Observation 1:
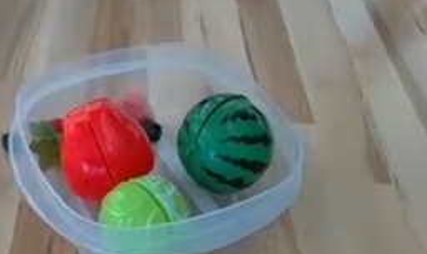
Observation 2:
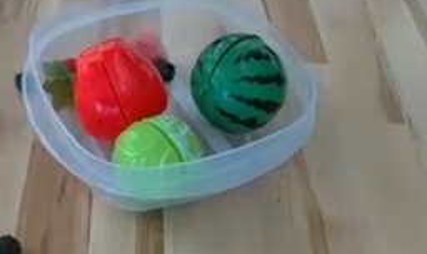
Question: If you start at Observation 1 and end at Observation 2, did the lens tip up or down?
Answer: Down.

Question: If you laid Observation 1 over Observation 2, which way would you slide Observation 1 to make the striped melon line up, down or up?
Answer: Up.

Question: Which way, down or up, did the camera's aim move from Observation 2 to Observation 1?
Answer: Up.

